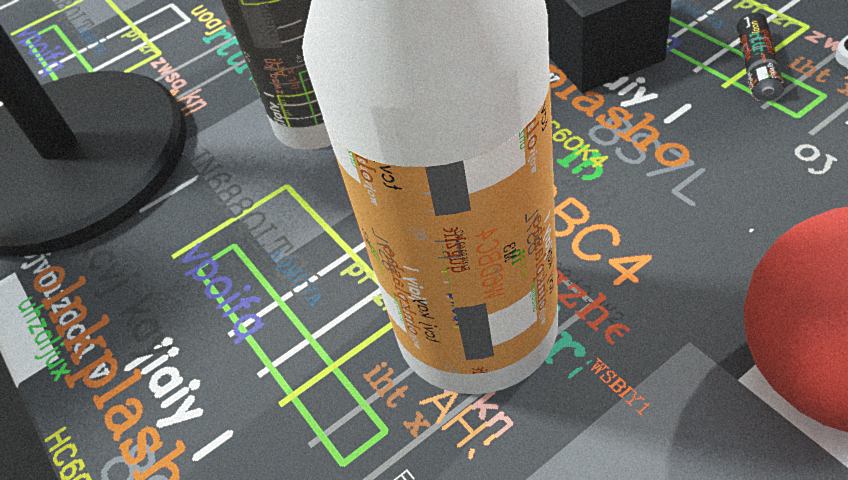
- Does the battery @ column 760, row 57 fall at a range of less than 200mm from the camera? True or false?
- False
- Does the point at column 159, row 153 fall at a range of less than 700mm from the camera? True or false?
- True
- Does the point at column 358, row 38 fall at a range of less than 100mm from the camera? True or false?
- False
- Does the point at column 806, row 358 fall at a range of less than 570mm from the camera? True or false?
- True
